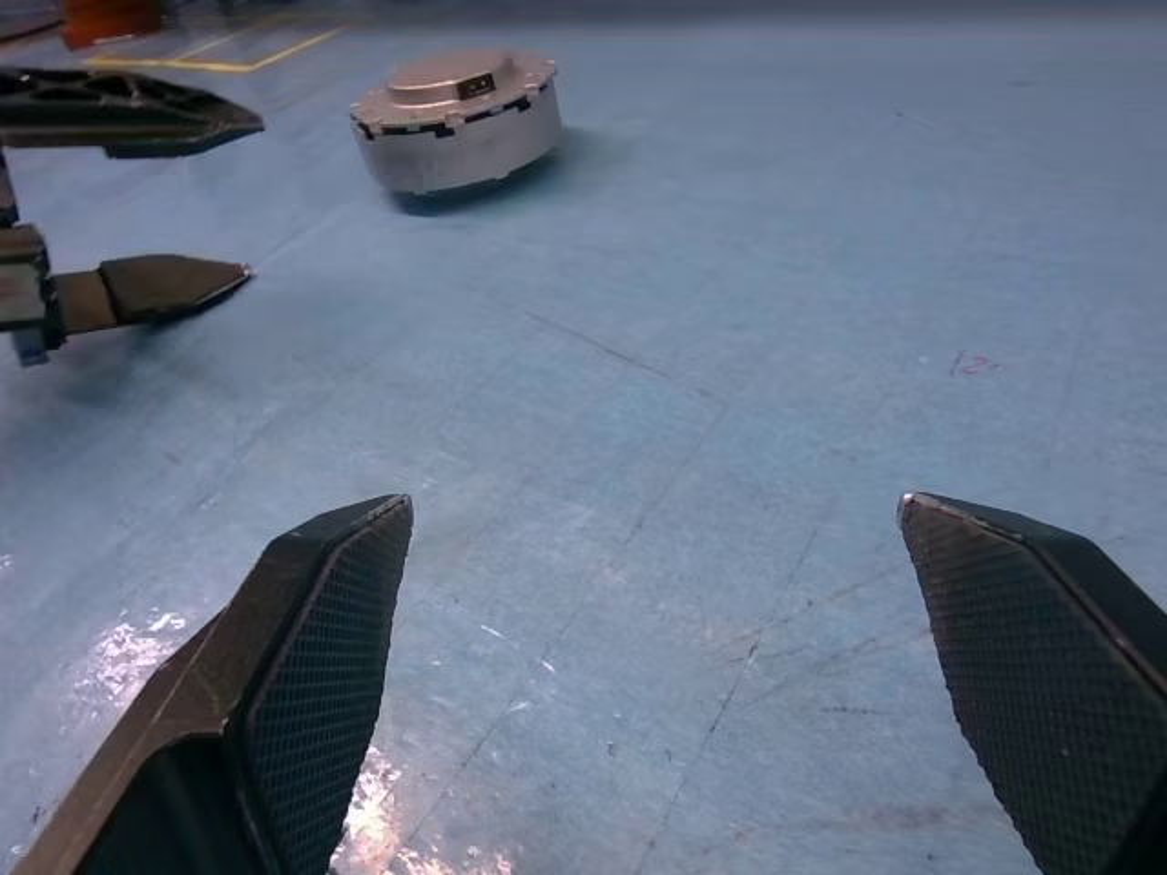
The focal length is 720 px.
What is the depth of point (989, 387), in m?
0.19
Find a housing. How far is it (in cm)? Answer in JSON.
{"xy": [456, 126], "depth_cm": 29.8}
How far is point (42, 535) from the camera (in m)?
0.22
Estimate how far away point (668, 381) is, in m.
0.21
